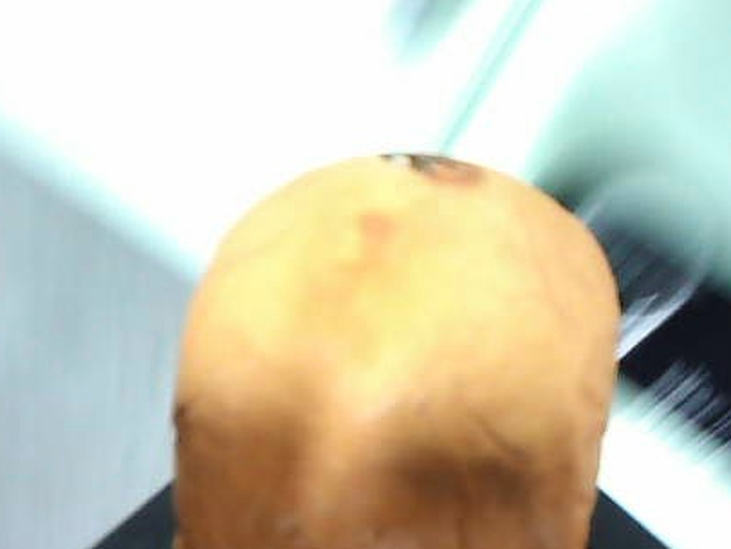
Question: Tell me how far it is between the potato near (392,418) and the spot at pixel (726,483). A rough figure will do. Tell me briefly.
Answer: It's about 17 centimetres.

Question: How far away from the viewer does the potato near (392,418) sit? A rough figure will do. Tell me briefly.
Answer: 7 centimetres from the camera.

Question: What's the z-distance of the spot at pixel (313,306) from the camera? A rough figure will do. Tell me briefly.
Answer: Roughly 7 centimetres from the viewpoint.

Question: The spot at pixel (437,490) and the spot at pixel (627,309): which of them is farther from the lens? Tell me briefly.
Answer: The spot at pixel (627,309) is further.

Question: Determine the distance from the spot at pixel (627,309) to the spot at pixel (437,490). A rough figure will do. Tell me briefly.
Answer: Looks like 15 centimetres.

Question: I'm checking: the spot at pixel (369,479) further than 4.7 centimetres from the camera? Reply YES or NO.
Answer: YES.

